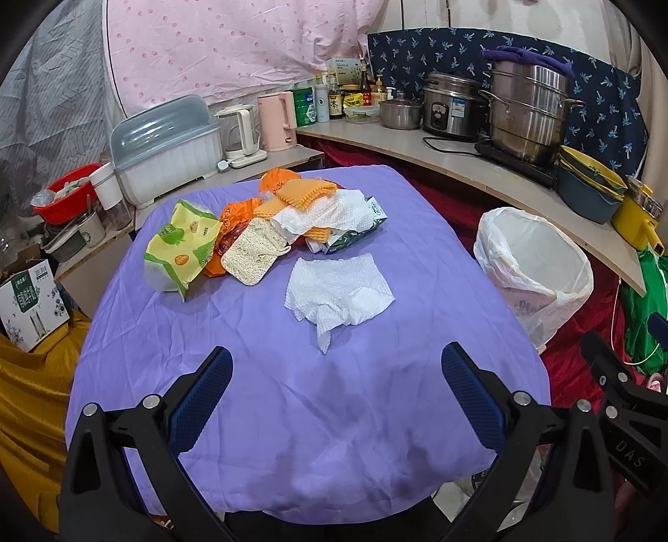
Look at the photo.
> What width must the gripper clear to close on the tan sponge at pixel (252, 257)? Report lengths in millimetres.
About 95mm.
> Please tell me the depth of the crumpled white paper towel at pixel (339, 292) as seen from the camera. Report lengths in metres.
Around 0.33m.
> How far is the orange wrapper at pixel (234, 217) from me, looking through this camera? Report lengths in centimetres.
Maybe 40cm.
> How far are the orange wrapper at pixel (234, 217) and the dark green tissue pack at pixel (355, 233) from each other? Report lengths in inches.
8in
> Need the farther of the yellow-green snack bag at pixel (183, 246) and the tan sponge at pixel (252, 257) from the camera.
My answer is the tan sponge.
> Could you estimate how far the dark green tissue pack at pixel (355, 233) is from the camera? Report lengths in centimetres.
38cm from the camera.
